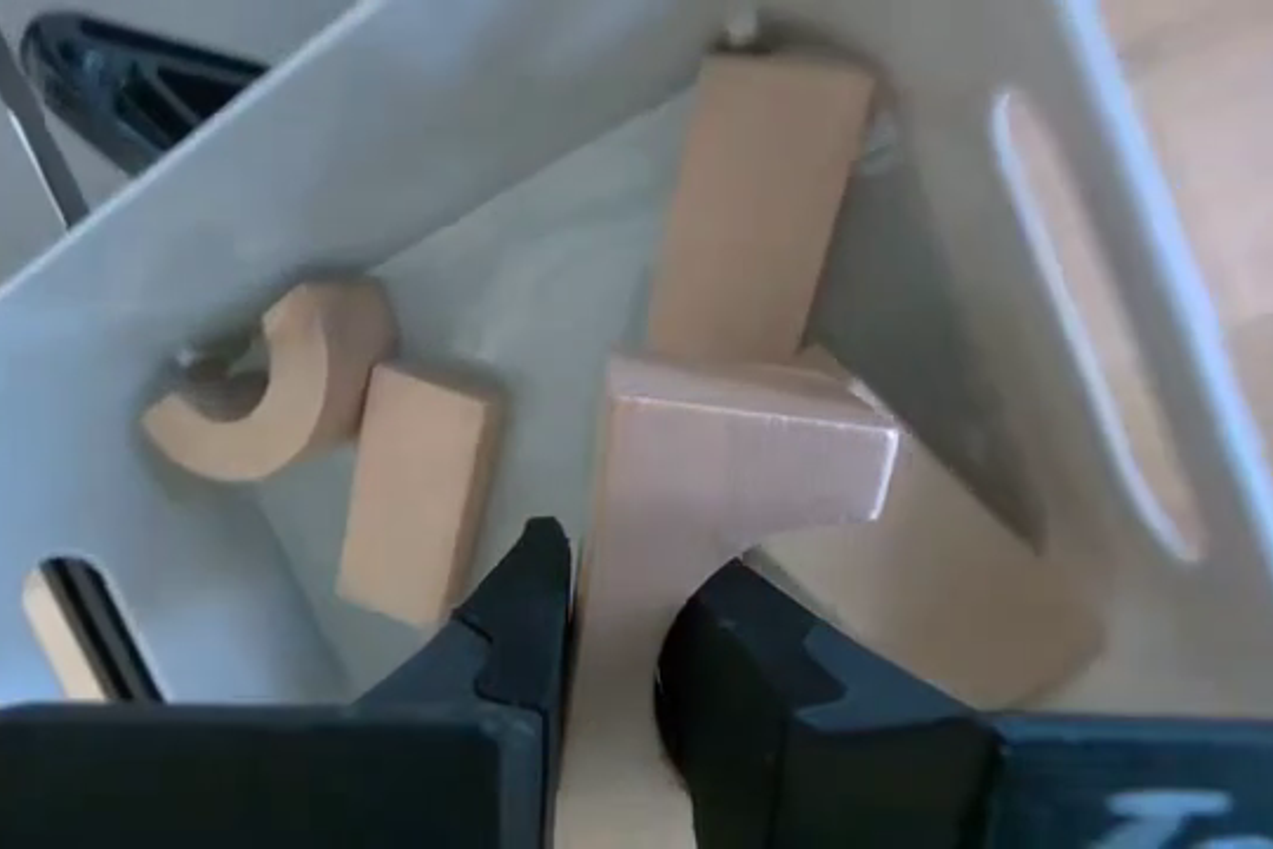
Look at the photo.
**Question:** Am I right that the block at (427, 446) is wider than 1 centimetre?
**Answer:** yes

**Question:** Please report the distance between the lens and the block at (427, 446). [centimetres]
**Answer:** 16.8

